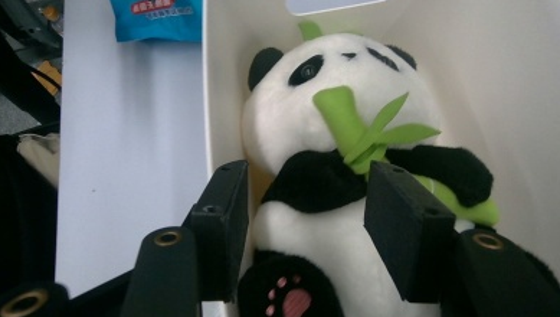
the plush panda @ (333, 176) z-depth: 15.8 centimeters.
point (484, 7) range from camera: 20.5 centimeters.
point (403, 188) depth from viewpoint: 8.4 centimeters.
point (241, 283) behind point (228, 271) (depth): 6.4 centimeters.
